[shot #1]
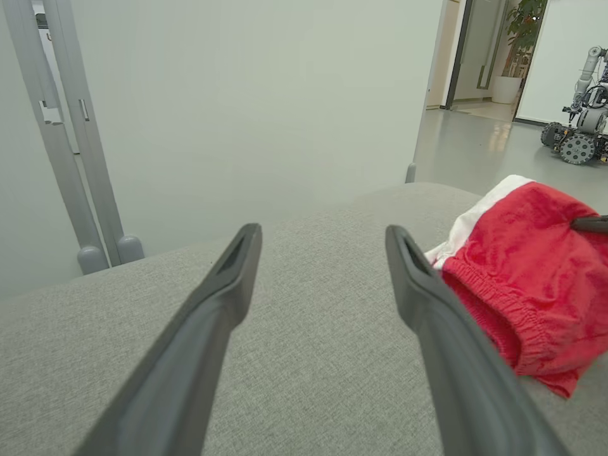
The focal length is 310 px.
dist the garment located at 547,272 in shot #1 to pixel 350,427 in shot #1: 0.19 metres
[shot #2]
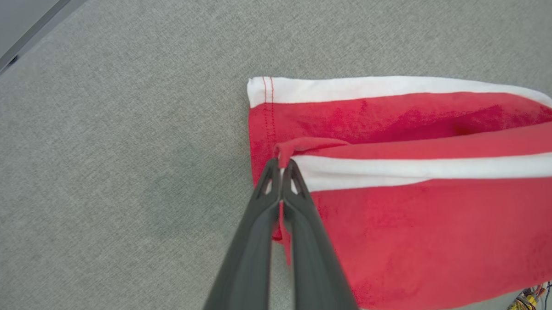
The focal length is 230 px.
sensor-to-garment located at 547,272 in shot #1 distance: 0.24 metres
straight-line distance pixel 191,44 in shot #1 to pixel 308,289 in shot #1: 0.52 metres
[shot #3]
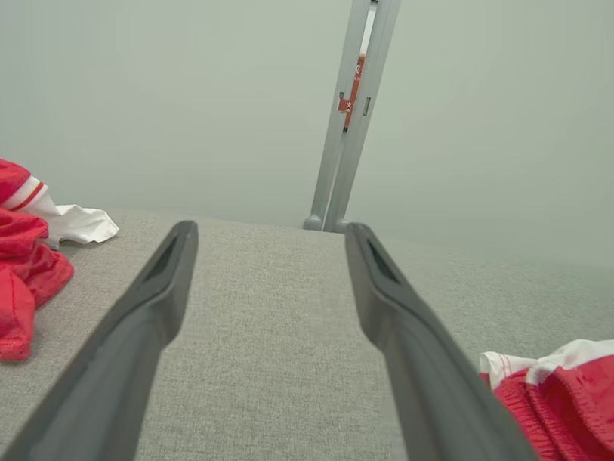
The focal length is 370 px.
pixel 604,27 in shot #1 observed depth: 2.85 metres
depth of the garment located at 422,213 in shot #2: 0.17 metres
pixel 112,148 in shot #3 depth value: 0.69 metres
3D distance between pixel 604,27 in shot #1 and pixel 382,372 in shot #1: 4.54 metres
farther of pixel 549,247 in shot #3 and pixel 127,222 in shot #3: Pixel 549,247 in shot #3
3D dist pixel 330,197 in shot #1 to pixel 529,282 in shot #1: 0.74 metres
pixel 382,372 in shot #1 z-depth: 0.22 metres
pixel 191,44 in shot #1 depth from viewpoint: 0.56 metres
